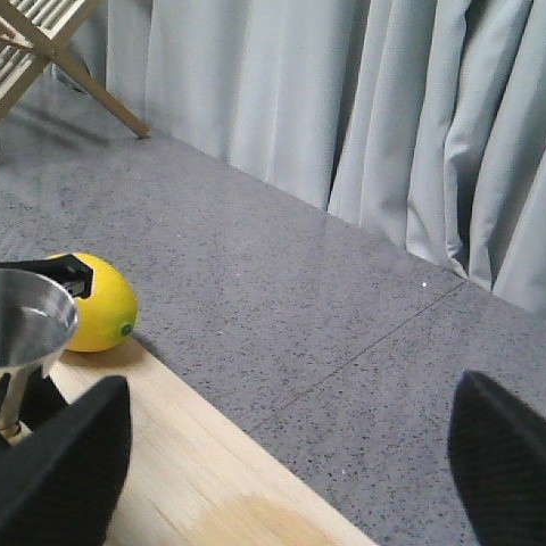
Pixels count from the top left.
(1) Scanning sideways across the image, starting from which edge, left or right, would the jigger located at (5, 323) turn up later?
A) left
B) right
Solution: B
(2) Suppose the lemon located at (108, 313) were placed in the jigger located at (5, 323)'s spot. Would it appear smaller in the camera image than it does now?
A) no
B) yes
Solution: A
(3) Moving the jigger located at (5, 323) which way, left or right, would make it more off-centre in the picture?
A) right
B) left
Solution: B
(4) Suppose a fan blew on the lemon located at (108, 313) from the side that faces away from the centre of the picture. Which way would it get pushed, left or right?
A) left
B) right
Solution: B
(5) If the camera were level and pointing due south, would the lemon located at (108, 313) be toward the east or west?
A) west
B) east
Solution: B
